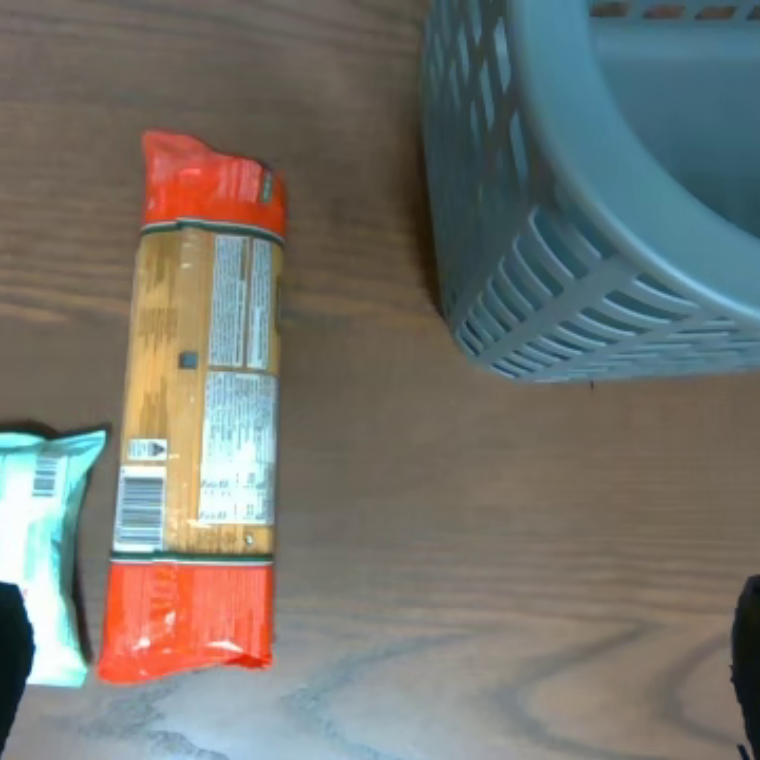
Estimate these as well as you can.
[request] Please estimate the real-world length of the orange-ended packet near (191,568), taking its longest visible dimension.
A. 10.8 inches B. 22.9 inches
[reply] A.
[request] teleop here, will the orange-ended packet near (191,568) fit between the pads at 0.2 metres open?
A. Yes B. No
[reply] A.
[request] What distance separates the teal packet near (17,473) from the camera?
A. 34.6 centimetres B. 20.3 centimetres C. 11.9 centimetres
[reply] A.
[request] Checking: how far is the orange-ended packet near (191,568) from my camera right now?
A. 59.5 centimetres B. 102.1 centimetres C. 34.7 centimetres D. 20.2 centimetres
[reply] C.
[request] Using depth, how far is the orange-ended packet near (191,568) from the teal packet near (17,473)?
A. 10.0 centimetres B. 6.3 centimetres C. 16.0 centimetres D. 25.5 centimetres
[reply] A.
